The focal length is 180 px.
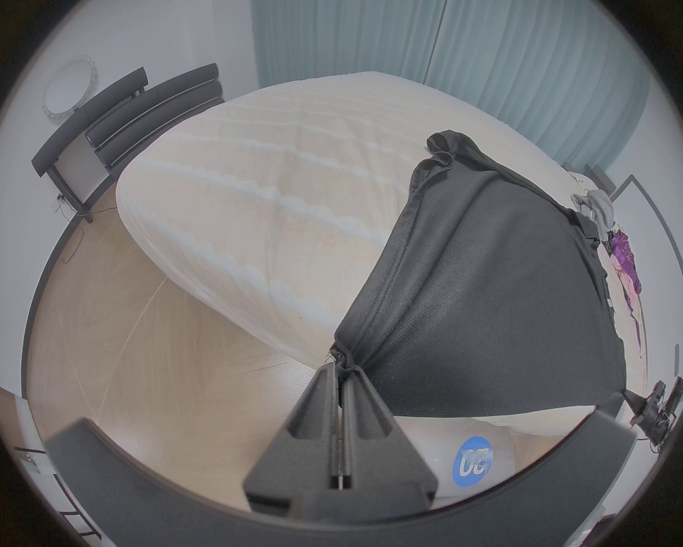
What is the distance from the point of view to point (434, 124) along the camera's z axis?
30.2 cm

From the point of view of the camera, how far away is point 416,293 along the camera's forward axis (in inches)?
5.04

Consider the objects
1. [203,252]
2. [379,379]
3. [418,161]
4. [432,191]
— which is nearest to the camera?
[379,379]

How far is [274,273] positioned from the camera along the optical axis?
0.13m

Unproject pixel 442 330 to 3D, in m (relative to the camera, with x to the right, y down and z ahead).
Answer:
(0.076, 0.043, 0.124)

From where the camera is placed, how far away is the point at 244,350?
0.47m

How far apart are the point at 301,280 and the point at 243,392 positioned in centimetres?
49.5

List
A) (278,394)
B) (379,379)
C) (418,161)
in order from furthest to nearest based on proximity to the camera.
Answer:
(278,394), (418,161), (379,379)

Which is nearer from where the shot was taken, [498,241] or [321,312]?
[321,312]

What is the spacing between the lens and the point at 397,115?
11.76 inches

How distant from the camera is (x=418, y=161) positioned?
21.0 centimetres

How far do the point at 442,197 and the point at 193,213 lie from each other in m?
0.25

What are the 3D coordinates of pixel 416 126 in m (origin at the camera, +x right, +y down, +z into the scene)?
(0.142, -0.277, 0.276)

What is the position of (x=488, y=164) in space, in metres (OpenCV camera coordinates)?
(0.209, -0.154, 0.193)

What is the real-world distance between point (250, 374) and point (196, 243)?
445mm

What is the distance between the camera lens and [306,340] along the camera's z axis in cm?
14.7

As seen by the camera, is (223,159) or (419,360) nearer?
(419,360)

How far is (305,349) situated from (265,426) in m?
0.44

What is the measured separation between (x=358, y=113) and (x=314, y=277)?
1.101 ft

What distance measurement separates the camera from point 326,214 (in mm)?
155

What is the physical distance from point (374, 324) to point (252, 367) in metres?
0.49

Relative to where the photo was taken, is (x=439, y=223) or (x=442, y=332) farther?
(x=439, y=223)

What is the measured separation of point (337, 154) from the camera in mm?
197
